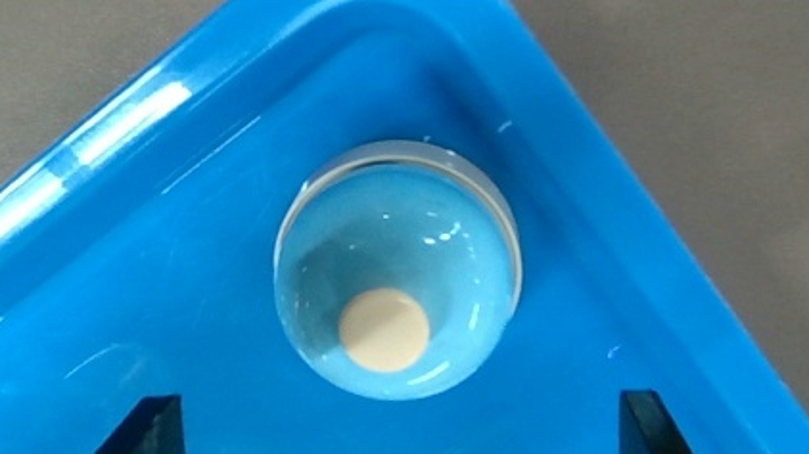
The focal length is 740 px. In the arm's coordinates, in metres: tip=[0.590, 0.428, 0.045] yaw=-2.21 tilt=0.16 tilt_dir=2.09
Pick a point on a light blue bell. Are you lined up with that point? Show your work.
Light blue bell: pixel (399, 294)
Where the gripper would land: (404, 384)
Error right in the picture ≈ 0.001 m
Error up in the picture ≈ 0.026 m
Picture right, in the arm's axes = (cos(yaw), sin(yaw)) = (cos(-2.21), sin(-2.21)) = (-0.597, -0.803)
Picture up, in the arm's axes = (-sin(yaw), cos(yaw)) = (0.803, -0.597)
Move = error right × picture right + error up × picture up = 0.001 × (-0.597, -0.803) + 0.026 × (0.803, -0.597) = (0.020, -0.016) m
New position = tip + move = (0.590, 0.428) + (0.020, -0.016) = (0.610, 0.412) m
Length of the move = √(0.020² + (-0.016)²) = 0.026 m
Lined up (within 0.02 m)? 0.026 ≥ 0.02, so no
